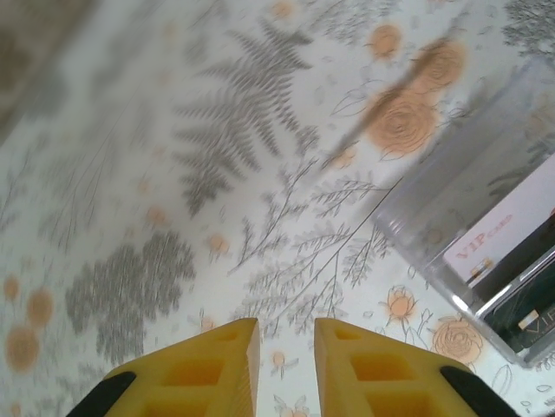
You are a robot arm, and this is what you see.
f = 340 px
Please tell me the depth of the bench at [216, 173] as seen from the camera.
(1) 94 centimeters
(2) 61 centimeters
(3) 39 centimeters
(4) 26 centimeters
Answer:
4
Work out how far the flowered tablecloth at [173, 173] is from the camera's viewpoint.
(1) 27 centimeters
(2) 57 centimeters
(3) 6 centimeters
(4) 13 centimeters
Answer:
1
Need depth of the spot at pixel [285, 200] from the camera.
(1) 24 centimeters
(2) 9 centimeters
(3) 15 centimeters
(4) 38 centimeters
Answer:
1
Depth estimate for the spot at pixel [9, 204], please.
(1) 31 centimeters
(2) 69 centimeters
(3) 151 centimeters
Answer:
1
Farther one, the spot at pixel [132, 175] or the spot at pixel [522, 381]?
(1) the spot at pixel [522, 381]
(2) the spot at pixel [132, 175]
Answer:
2
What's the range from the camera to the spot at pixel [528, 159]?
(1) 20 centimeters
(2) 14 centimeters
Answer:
1
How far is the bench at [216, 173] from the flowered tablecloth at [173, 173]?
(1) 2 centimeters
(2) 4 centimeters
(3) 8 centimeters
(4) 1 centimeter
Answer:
2
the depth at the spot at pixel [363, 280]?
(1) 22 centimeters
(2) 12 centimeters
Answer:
1
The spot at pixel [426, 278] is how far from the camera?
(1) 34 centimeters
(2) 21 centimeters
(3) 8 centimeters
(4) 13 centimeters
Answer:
2
